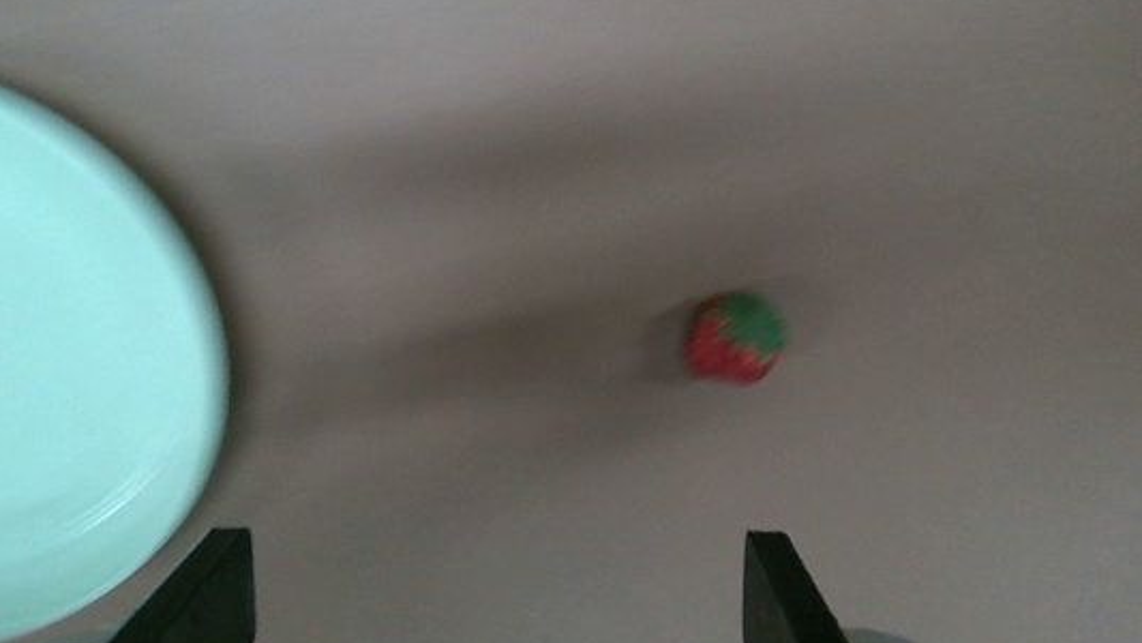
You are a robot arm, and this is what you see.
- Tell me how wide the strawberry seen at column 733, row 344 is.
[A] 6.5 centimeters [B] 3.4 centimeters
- [B] 3.4 centimeters
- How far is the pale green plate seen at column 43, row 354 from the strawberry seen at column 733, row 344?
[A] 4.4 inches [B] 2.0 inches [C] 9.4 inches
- [C] 9.4 inches
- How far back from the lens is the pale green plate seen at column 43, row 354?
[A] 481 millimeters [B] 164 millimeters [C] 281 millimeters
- [C] 281 millimeters
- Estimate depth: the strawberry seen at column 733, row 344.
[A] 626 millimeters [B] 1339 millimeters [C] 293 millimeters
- [C] 293 millimeters
